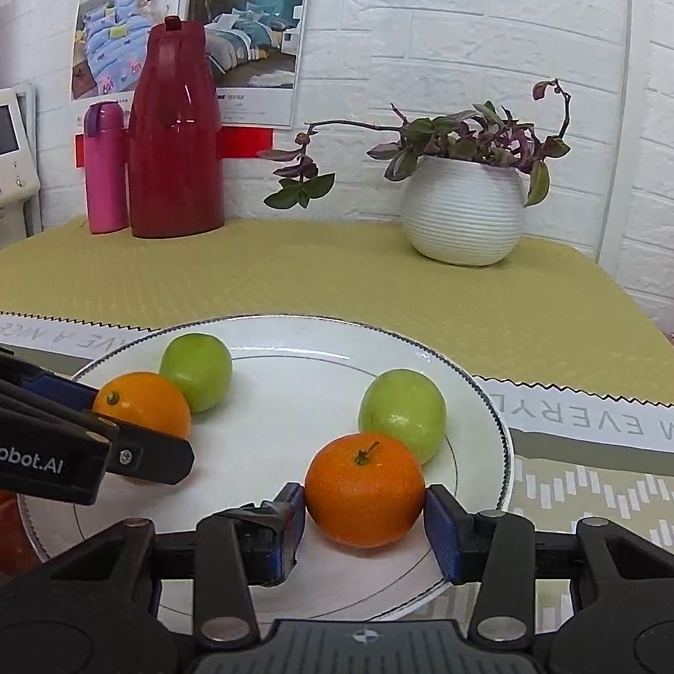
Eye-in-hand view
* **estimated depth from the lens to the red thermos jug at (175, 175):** 0.53 m.
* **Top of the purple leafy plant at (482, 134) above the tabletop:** 0.16 m.
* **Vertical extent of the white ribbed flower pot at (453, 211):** 0.10 m.
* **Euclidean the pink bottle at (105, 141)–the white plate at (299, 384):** 0.55 m.
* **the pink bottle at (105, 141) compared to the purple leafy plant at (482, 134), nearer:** The purple leafy plant.
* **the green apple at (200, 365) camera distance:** 0.21 m.
